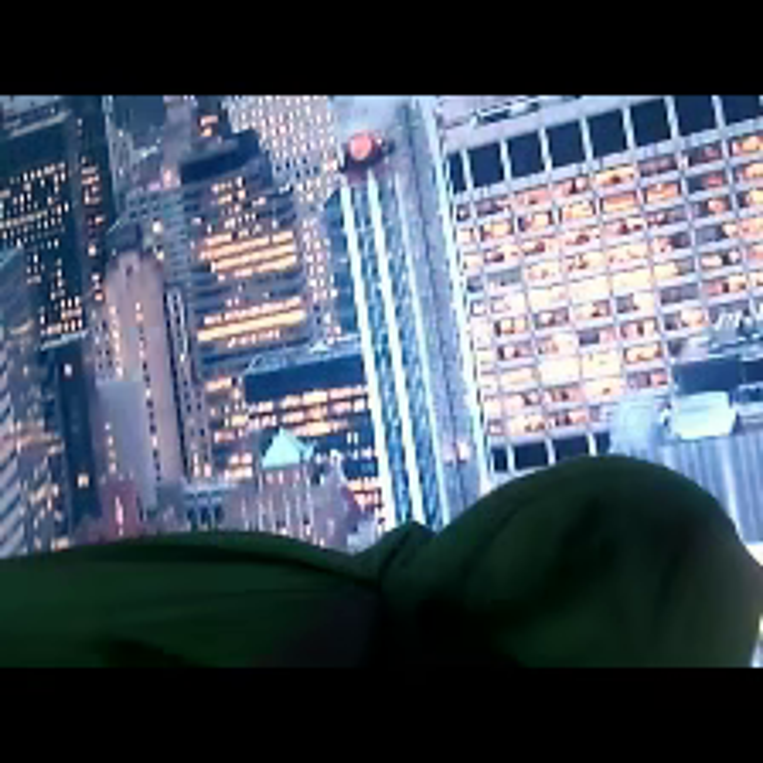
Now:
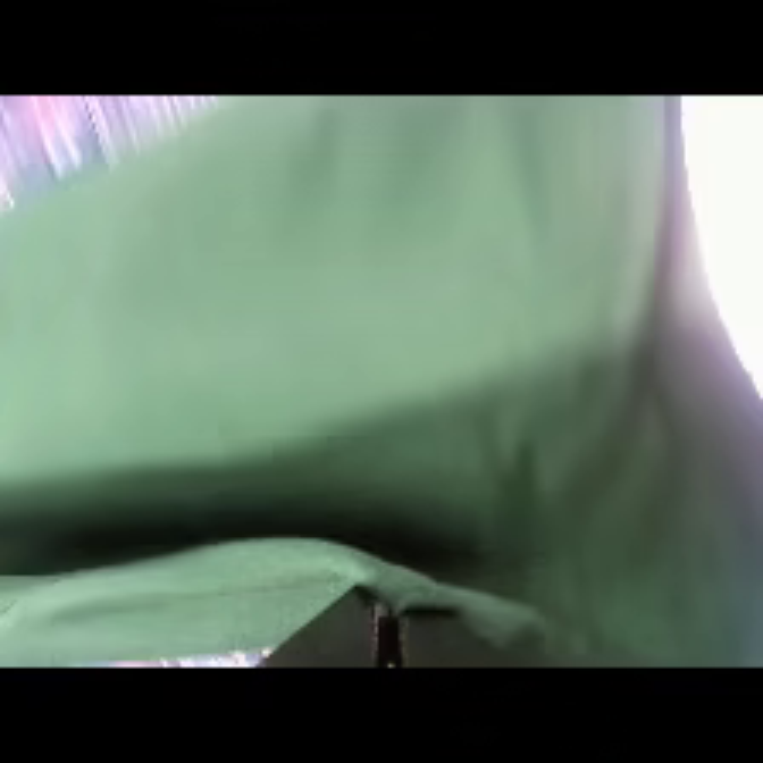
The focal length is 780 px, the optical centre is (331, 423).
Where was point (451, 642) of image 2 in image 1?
on the gripper
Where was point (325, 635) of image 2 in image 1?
on the gripper
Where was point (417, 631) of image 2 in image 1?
on the gripper
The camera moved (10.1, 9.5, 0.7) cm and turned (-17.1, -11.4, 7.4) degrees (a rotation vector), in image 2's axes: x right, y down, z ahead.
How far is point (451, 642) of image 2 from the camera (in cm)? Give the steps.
Same point in image 1: it moves with the camera, so can't triangulate
Estimated depth: about 12.4 cm
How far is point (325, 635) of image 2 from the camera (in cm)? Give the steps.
Same point in image 1: it moves with the camera, so can't triangulate
Estimated depth: about 12.6 cm
